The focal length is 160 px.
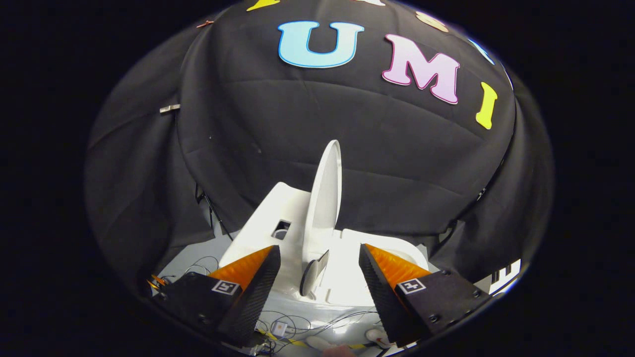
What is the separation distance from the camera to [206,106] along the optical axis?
0.54 m

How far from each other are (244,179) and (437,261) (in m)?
1.57

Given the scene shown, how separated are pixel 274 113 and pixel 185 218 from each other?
0.92m

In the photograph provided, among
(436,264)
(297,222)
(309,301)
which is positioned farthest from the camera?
(436,264)

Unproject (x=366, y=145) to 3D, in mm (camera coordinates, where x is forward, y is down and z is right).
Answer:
(629, -188, 185)

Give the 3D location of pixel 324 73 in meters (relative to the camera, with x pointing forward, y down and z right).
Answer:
(0.457, -0.464, 0.010)

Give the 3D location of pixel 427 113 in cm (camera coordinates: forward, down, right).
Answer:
(49.8, -33.4, 43.4)

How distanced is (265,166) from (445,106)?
2.887ft

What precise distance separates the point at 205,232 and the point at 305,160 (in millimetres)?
962

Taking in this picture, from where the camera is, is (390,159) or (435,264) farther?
(435,264)

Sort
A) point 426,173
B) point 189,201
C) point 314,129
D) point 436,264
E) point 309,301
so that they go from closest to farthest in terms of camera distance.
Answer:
point 309,301, point 314,129, point 426,173, point 189,201, point 436,264

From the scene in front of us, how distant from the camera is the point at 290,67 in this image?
442mm

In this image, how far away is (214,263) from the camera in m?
0.80

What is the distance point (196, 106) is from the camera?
509mm

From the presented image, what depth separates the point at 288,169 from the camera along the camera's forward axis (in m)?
0.74

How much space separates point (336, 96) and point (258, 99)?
0.31 meters

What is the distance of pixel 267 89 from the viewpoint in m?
0.50

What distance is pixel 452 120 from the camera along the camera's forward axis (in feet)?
1.59

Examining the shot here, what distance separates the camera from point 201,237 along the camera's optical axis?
0.89 meters

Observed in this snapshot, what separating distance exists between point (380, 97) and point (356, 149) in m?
0.27

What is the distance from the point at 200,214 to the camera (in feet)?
2.78

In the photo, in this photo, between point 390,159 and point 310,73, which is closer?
point 310,73

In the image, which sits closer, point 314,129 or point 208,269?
point 314,129
